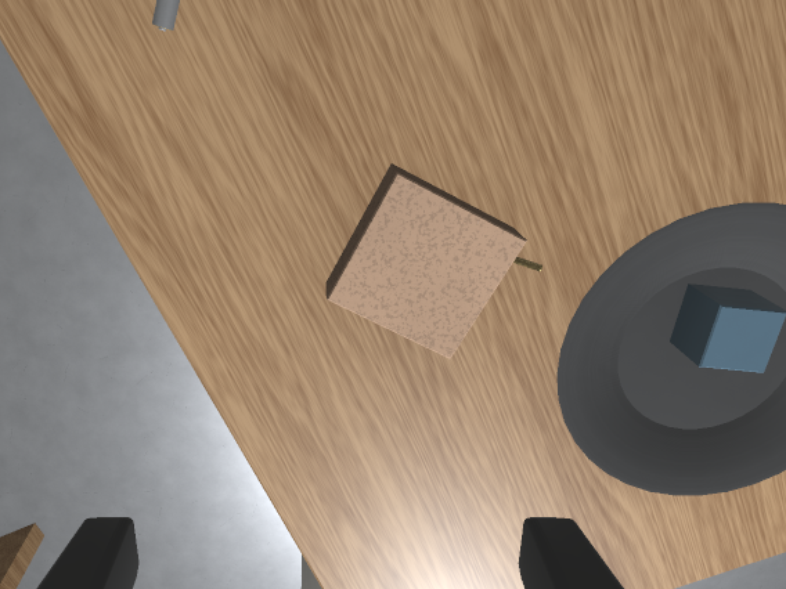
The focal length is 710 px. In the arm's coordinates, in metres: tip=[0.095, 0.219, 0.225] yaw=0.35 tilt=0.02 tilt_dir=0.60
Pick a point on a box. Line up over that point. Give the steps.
Box: at (422, 262)
Where the gripper would land: (316, 176)
Gap right in the image ~ 0.055 m
Gap up in the image ~ -0.040 m
Image right, in the arm's axes = (cos(yaw), sin(yaw)) = (cos(0.35), sin(0.35)) = (0.939, 0.343)
Image up, in the arm's axes = (-sin(yaw), cos(yaw)) = (-0.343, 0.939)
Move = gap right * image right + gap up * image up = 0.055 * (0.939, 0.343) + (-0.040) * (-0.343, 0.939) = (0.065, -0.019) m
New position = tip + move = (0.095, 0.219) + (0.065, -0.019) = (0.160, 0.200) m
Distance to move = sqrt(0.065**2 + (-0.019)**2) = 0.068 m
Lined up before the move (within 0.02 m)? 0.068 >= 0.02, so no
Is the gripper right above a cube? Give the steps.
Cube: at (727, 328)
Where the gripper would land: (316, 176)
Gap right in the image ~ 0.210 m
Gap up in the image ~ -0.076 m
Image right, in the arm's axes = (cos(yaw), sin(yaw)) = (cos(0.35), sin(0.35)) = (0.939, 0.343)
Image up, in the arm's axes = (-sin(yaw), cos(yaw)) = (-0.343, 0.939)
Move = gap right * image right + gap up * image up = 0.210 * (0.939, 0.343) + (-0.076) * (-0.343, 0.939) = (0.223, 0.001) m
New position = tip + move = (0.095, 0.219) + (0.223, 0.001) = (0.318, 0.220) m
Distance to move = sqrt(0.223**2 + 0.001**2) = 0.223 m
Lined up (within 0.02 m)? 0.223 >= 0.02, so no
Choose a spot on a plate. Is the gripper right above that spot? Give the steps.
Plate: at (711, 411)
Where the gripper would land: (316, 176)
Gap right in the image ~ 0.233 m
Gap up in the image ~ -0.144 m
Image right, in the arm's axes = (cos(yaw), sin(yaw)) = (cos(0.35), sin(0.35)) = (0.939, 0.343)
Image up, in the arm's axes = (-sin(yaw), cos(yaw)) = (-0.343, 0.939)
Move = gap right * image right + gap up * image up = 0.233 * (0.939, 0.343) + (-0.144) * (-0.343, 0.939) = (0.268, -0.055) m
New position = tip + move = (0.095, 0.219) + (0.268, -0.055) = (0.363, 0.164) m
Distance to move = sqrt(0.268**2 + (-0.055)**2) = 0.274 m
Lined up (within 0.02 m)? 0.274 >= 0.02, so no
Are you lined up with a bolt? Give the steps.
Bolt: at (527, 264)
Where the gripper would land: (316, 176)
Gap right in the image ~ 0.115 m
Gap up in the image ~ -0.050 m
Image right, in the arm's axes = (cos(yaw), sin(yaw)) = (cos(0.35), sin(0.35)) = (0.939, 0.343)
Image up, in the arm's axes = (-sin(yaw), cos(yaw)) = (-0.343, 0.939)
Move = gap right * image right + gap up * image up = 0.115 * (0.939, 0.343) + (-0.050) * (-0.343, 0.939) = (0.125, -0.008) m
New position = tip + move = (0.095, 0.219) + (0.125, -0.008) = (0.220, 0.211) m
Distance to move = sqrt(0.125**2 + (-0.008)**2) = 0.125 m
Lined up (within 0.02 m)? 0.125 >= 0.02, so no
